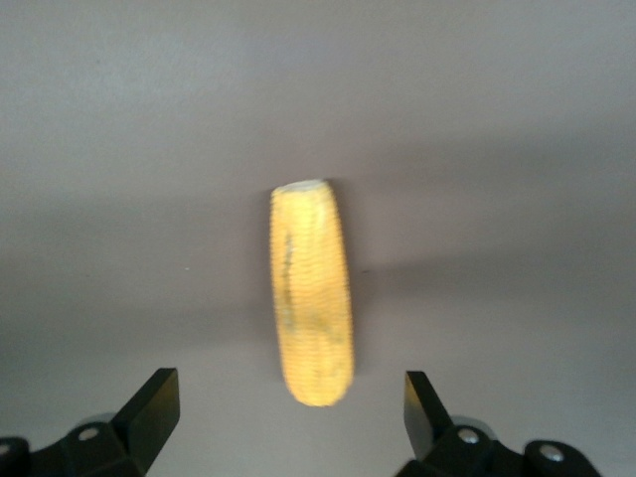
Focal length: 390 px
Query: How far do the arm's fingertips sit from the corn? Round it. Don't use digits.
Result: Eight centimetres
